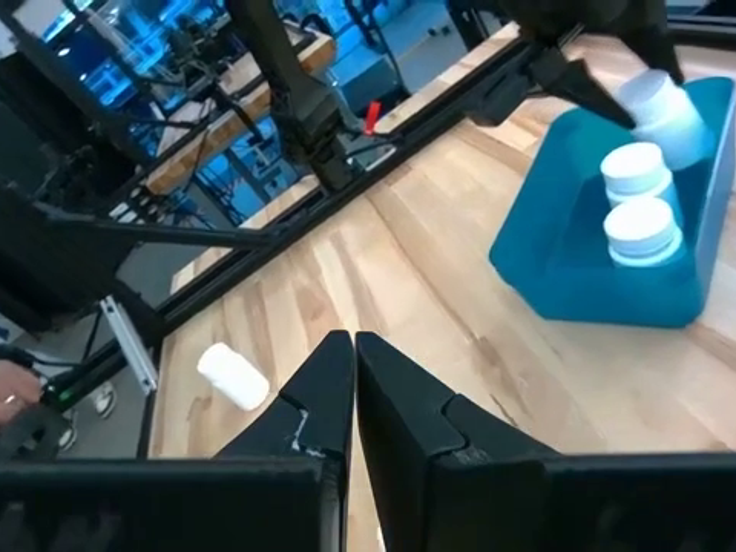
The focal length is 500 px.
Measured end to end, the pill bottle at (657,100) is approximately 7.3 cm.
